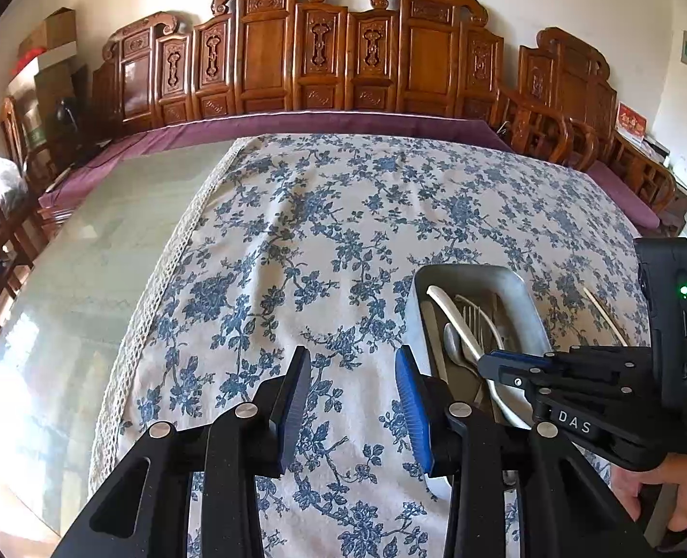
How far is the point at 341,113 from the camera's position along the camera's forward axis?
3.508 feet

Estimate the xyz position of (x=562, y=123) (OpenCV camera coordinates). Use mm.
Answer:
(668, -484, 630)

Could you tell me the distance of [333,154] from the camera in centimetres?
53.7

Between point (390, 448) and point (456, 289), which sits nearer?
point (390, 448)

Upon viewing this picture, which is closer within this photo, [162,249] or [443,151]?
[162,249]

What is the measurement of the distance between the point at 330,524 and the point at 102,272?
17.05 inches

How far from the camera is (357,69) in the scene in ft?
3.34

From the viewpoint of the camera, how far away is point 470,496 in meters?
0.04

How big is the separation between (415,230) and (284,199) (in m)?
0.20

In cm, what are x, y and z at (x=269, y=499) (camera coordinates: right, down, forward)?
(-6.0, 17.1, 17.9)

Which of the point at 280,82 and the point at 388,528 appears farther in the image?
the point at 280,82

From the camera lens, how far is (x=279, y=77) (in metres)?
1.04

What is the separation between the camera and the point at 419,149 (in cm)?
58.5

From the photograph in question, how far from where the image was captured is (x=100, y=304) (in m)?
0.30

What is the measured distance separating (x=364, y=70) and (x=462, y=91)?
442 millimetres

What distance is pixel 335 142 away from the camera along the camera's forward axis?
1.936ft

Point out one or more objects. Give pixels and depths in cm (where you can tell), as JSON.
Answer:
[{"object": "bare glass tabletop", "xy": [114, 252]}, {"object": "chopstick", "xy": [603, 311], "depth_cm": 29.5}, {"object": "tray", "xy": [480, 276], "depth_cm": 28.6}]

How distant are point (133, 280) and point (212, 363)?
0.613ft
